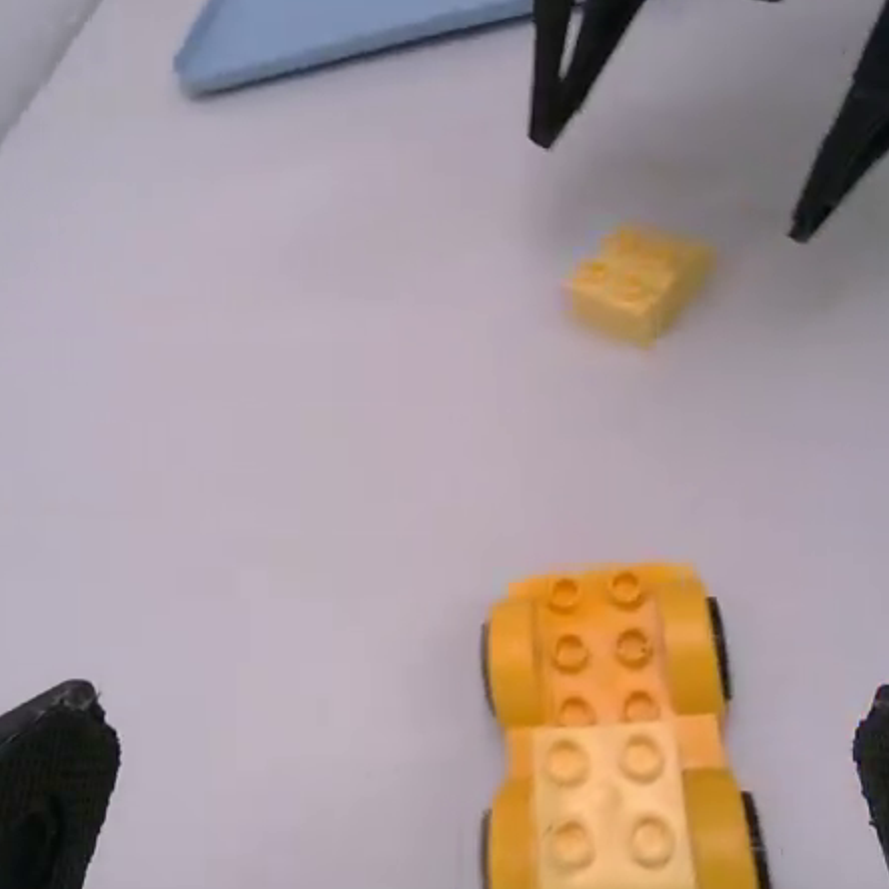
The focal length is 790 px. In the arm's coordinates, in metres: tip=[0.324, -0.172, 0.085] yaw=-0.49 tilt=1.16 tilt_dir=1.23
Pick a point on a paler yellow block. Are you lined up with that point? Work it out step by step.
Paler yellow block: at (611, 829)
Spot straight below the gripper: (614, 862)
Error right in the picture ≈ 0.000 m
Error up in the picture ≈ 0.007 m
Picture right, in the arm's axes = (cos(yaw), sin(yaw)) = (cos(-0.49), sin(-0.49)) = (0.882, -0.471)
Picture up, in the arm's axes = (-sin(yaw), cos(yaw)) = (0.471, 0.882)
Move = error right · picture right + error up · picture up = 0.000 · (0.882, -0.471) + 0.007 · (0.471, 0.882) = (0.003, 0.006) m
Target = tip + move = (0.324, -0.172) + (0.003, 0.006) = (0.327, -0.166) m
Length of the move = √(0.003² + 0.006²) = 0.007 m
Lined up (within 0.02 m)? 0.007 < 0.02, so yes
